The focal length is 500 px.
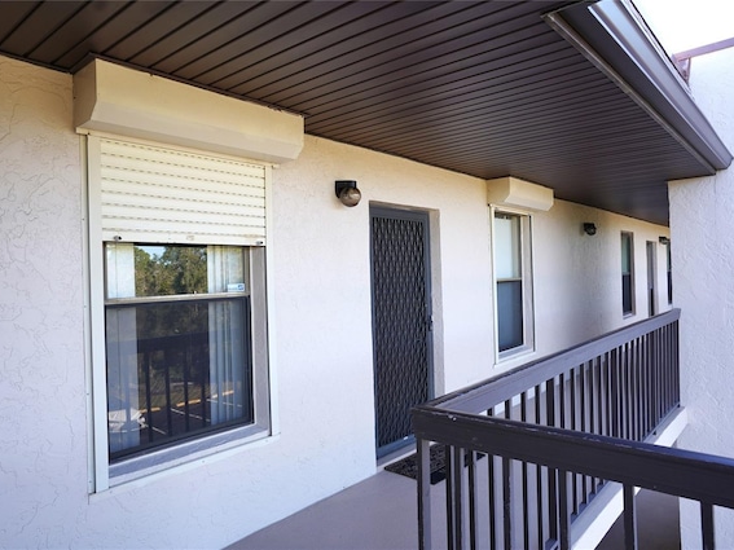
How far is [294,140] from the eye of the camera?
9.74 feet

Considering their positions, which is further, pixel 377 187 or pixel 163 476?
pixel 377 187

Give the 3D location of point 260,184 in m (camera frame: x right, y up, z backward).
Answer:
(-0.65, 0.55, -3.03)

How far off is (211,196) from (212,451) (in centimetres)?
143

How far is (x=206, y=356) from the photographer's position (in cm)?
290

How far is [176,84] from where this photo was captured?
7.98 ft

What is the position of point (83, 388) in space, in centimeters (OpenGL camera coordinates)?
(-131, -53, -228)

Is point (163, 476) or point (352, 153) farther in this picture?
point (352, 153)

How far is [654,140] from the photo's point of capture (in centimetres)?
380

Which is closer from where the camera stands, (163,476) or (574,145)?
(163,476)

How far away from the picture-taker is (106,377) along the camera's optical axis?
2.44 meters

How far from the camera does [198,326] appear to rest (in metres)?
2.85

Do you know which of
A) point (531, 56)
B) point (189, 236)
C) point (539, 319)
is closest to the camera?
point (531, 56)

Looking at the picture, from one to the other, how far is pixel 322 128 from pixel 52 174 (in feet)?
5.39

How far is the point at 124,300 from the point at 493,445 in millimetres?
1915

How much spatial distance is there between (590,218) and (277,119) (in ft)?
20.9

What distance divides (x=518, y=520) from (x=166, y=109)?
3123 millimetres

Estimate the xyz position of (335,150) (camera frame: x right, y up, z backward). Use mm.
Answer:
(-226, 899, -3580)

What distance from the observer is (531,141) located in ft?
12.4

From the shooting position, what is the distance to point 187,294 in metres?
2.78

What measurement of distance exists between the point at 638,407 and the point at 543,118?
225 cm

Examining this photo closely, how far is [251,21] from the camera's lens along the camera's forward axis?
74.8 inches

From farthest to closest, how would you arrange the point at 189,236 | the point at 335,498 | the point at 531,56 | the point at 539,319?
the point at 539,319
the point at 335,498
the point at 189,236
the point at 531,56
